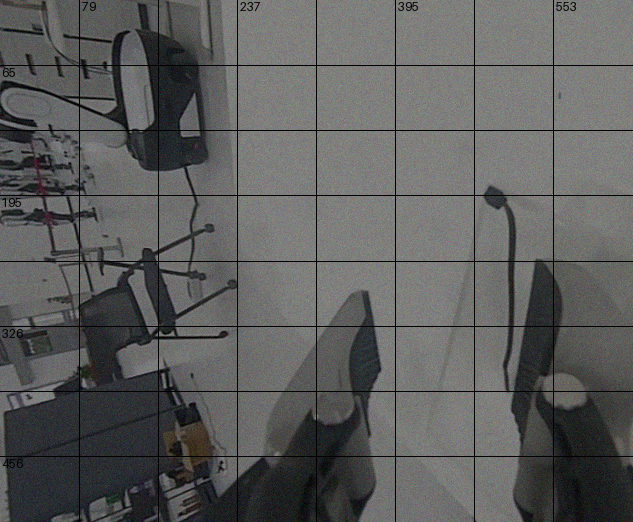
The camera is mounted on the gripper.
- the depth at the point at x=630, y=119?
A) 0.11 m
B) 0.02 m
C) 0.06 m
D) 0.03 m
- A)
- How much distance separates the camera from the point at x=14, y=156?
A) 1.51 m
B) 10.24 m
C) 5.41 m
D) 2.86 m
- C)
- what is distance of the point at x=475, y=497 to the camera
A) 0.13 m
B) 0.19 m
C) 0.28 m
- B)
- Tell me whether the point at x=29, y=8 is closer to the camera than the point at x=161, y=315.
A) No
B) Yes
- B)
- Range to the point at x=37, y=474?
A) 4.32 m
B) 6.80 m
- A)
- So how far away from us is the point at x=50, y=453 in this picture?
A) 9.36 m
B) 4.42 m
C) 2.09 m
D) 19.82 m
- B)
